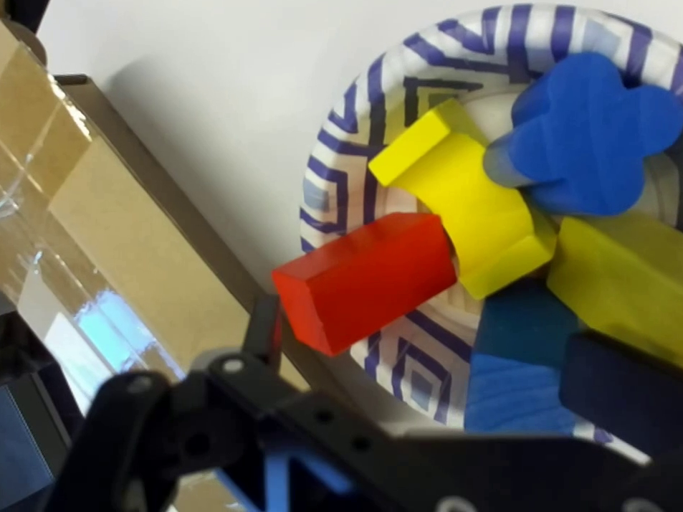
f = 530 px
Comparing how far the blue block near (592,123) and the red block near (353,285) are from the camera, the nearer is the blue block.
